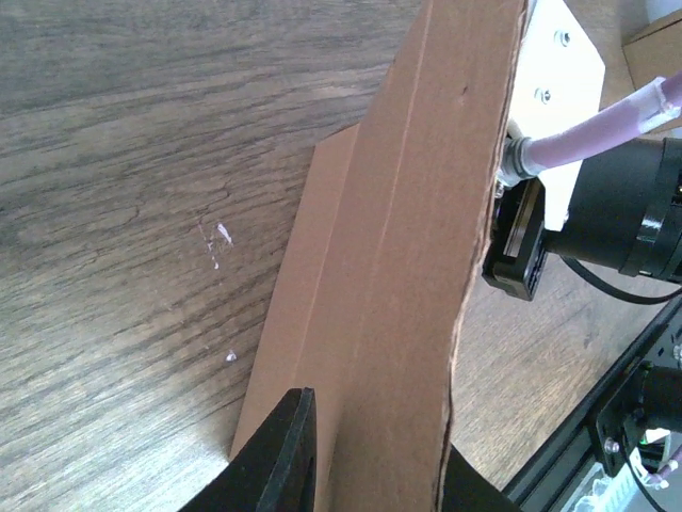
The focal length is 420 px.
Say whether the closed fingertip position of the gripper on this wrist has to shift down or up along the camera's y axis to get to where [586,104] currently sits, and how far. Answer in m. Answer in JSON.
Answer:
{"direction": "up", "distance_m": 0.089}

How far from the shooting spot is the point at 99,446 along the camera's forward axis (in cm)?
18.2

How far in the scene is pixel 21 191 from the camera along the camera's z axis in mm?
172

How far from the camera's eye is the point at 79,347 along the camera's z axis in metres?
0.180

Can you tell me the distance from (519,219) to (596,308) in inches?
12.14

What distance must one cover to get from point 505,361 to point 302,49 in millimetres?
274

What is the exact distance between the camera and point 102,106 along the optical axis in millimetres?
190

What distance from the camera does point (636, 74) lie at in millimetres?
479

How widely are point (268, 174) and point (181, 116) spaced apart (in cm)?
5.2

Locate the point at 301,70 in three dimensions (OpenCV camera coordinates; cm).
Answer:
(-2.6, -11.2, 24.7)

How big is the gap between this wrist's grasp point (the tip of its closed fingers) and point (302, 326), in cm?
8.4

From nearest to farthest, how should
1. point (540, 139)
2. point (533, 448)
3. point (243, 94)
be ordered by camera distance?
1. point (540, 139)
2. point (243, 94)
3. point (533, 448)

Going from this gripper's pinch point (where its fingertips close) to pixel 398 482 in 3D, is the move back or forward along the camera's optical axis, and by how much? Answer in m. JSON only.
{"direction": "back", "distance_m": 0.030}

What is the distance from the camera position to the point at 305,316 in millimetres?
178

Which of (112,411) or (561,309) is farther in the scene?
(561,309)

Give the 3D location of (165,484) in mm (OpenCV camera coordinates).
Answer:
(-85, 106, 196)

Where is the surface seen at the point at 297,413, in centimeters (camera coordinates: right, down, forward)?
(-0.9, 2.8, 7.7)

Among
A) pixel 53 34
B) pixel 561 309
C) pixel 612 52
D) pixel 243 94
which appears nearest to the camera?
pixel 53 34

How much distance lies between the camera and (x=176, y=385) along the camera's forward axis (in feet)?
0.658

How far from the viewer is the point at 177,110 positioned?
0.208 meters

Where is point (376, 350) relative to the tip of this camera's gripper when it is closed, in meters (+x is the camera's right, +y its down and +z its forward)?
(0.006, -0.015, -0.005)

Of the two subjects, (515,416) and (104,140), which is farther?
(515,416)

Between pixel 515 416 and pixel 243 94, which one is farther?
pixel 515 416

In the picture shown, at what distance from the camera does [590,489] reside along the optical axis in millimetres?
385

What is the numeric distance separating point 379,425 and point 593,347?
414 mm

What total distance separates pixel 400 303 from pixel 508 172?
0.078 meters

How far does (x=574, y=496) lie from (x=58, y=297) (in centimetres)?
43.0
